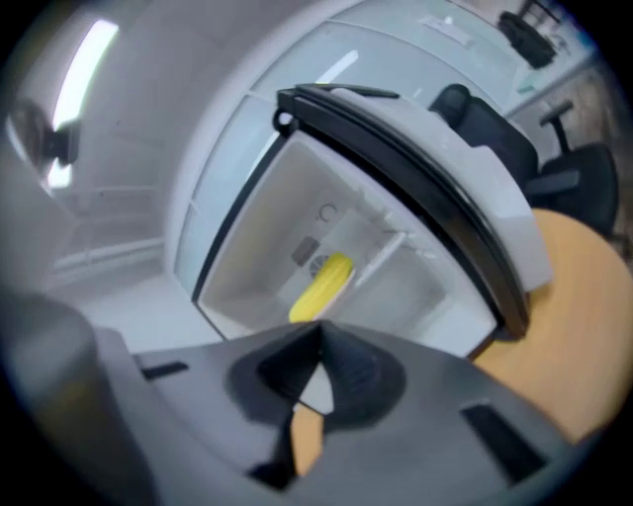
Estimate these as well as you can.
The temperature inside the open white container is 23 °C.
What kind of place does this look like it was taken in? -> It looks like an office-type room with glass panels and desk chairs.
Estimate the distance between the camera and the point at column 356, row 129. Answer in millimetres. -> 111 mm
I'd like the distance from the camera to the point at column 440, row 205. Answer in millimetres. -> 107 mm
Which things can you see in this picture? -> I can see a yellow object in an open white container with a black rim, a wooden table, dark office chairs, glass panels, a bright light and part of a grey gripper.
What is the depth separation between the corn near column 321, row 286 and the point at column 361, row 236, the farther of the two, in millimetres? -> 119 mm
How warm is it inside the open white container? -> It is 23 °C inside the open white container.
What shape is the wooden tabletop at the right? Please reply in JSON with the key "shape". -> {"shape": "round"}
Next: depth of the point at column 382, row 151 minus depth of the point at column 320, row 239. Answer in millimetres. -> -272 mm
